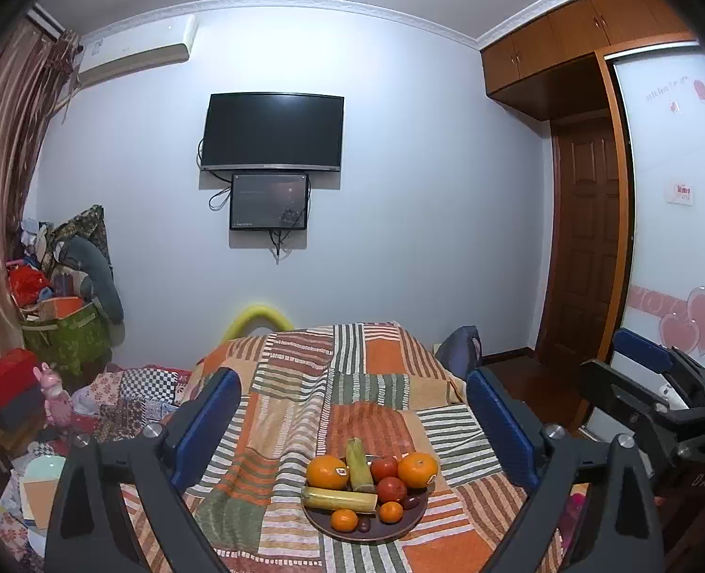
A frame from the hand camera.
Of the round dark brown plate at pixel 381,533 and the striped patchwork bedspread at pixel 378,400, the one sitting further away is the striped patchwork bedspread.
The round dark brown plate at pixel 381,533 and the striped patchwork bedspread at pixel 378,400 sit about 0.37m from each other.
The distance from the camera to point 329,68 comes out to 1.30m.
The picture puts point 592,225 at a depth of 1.47m.
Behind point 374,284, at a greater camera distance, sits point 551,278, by 0.25m.
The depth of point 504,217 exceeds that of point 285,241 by 0.33m.
